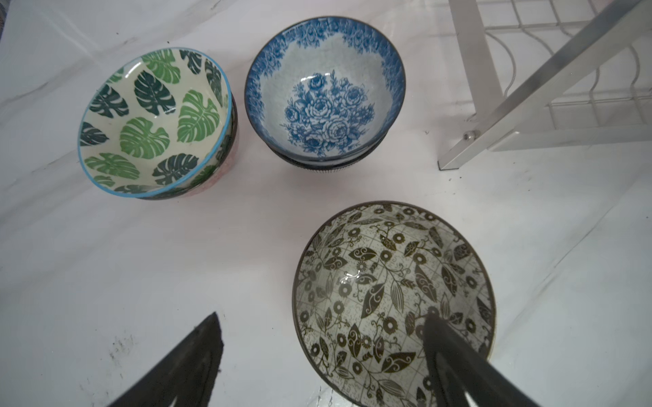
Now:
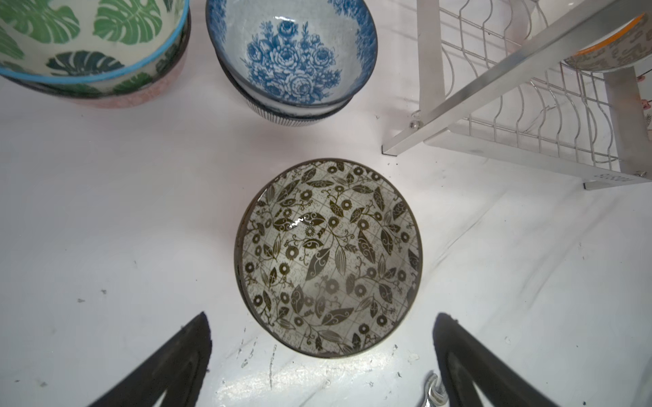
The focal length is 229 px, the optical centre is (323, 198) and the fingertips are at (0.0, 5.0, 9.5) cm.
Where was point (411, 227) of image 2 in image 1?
[478, 273]
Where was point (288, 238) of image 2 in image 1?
[339, 276]
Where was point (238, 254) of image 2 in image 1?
[294, 304]
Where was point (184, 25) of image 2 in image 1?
[232, 116]
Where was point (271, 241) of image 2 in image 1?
[323, 282]
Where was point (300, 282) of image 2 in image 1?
[356, 321]
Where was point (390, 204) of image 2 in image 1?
[450, 244]
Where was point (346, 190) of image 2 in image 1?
[396, 225]
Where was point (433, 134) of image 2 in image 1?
[498, 139]
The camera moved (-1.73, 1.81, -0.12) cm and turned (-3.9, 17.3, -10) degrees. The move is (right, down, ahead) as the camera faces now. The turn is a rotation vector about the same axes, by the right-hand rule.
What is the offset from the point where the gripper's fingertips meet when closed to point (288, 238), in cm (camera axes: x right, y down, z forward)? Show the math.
Same point in image 1: (339, 276)
Lens distortion: small, but non-square pixels can throw off triangulation
Estimated depth ~ 18.2 cm
Right of the camera ~ -2.8 cm
Down from the camera ~ 3.0 cm
Offset = (right, down, depth) - fingertips = (-2.8, 3.0, 18.2) - (0.0, 5.0, 9.5) = (-2.8, -2.0, 8.7) cm
Between the fingers? no
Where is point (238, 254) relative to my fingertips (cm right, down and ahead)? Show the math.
Same point in image 1: (294, 304)
Lens distortion: small, but non-square pixels can throw off triangulation
Estimated depth ~ 13.4 cm
Right of the camera ~ -5.0 cm
Down from the camera ~ 3.1 cm
Offset = (right, down, depth) - fingertips = (-5.0, 3.1, 13.4) - (0.0, 5.0, 9.5) = (-5.0, -1.9, 3.9) cm
Between the fingers? no
